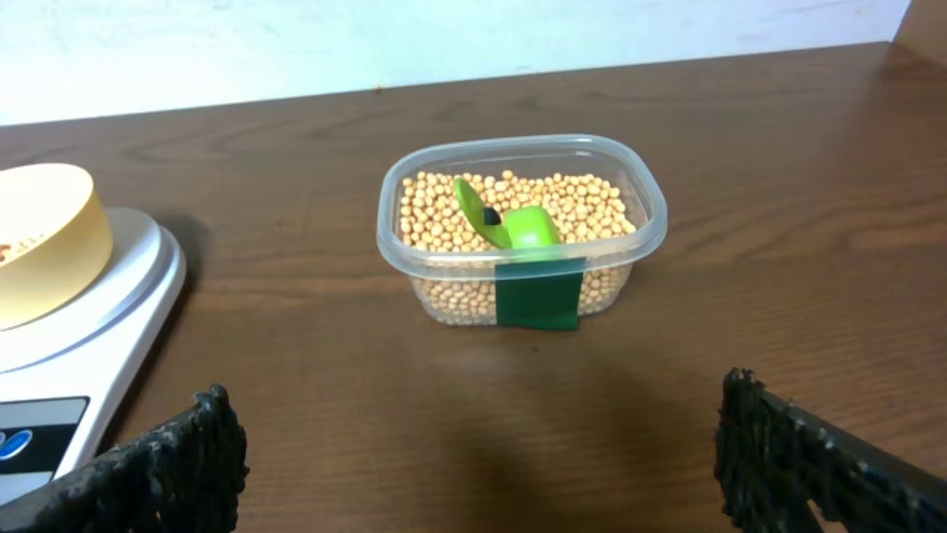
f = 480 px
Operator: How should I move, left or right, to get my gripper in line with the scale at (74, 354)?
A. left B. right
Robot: A
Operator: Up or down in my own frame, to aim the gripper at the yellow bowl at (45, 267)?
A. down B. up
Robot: A
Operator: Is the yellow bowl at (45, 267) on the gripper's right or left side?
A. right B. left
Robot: B
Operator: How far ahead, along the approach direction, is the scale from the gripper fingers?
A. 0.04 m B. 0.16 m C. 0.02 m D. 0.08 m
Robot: B
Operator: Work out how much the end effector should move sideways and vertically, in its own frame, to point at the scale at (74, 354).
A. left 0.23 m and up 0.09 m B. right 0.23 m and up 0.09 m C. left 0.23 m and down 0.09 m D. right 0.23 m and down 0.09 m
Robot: C
